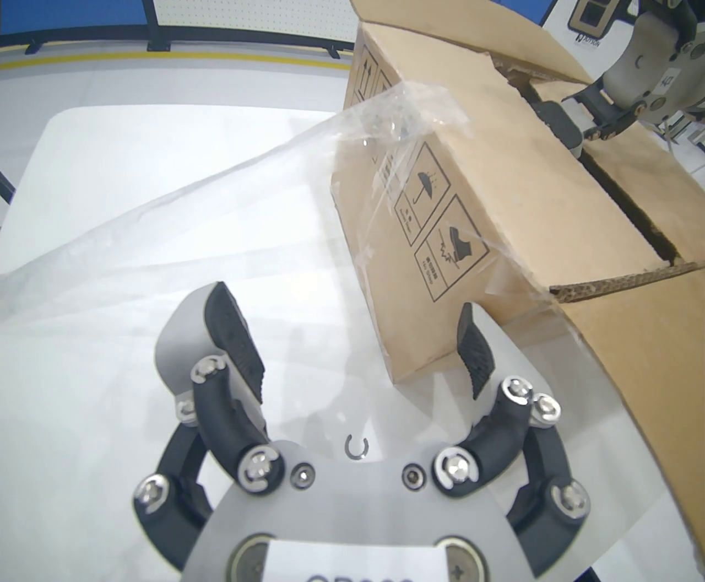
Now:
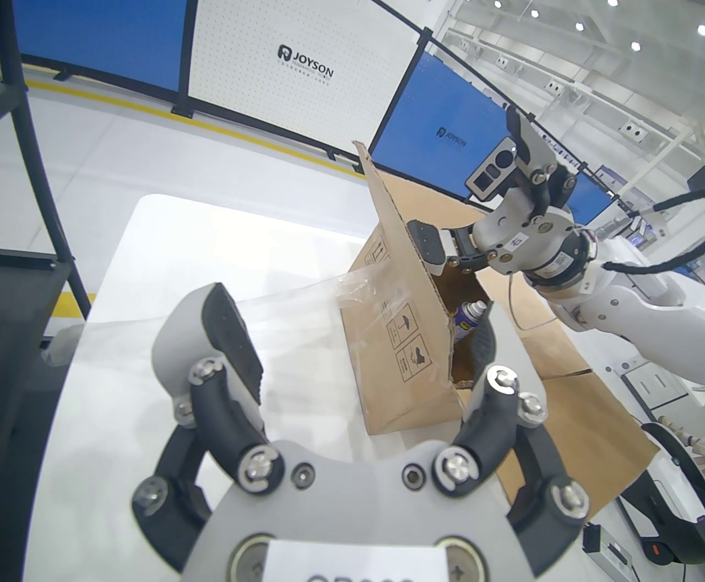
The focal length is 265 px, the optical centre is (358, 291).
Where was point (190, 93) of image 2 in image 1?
[161, 22]
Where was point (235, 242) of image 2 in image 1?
[176, 145]
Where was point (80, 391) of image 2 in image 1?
out of view
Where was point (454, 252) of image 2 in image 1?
moved
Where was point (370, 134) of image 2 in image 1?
hidden
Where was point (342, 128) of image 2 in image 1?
[341, 12]
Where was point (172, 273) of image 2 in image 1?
[87, 199]
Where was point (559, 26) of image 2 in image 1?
out of view
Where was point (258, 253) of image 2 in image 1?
[211, 154]
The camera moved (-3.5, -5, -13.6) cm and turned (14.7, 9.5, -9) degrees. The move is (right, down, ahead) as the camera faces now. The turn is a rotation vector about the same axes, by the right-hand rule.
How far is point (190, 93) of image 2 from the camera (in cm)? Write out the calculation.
Match in image 1: (161, 22)
Lens distortion: too large to triangulate
Depth ≈ 174.8 cm
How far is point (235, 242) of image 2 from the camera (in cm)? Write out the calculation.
Match in image 1: (176, 145)
Lens distortion: too large to triangulate
Depth ≈ 43.8 cm
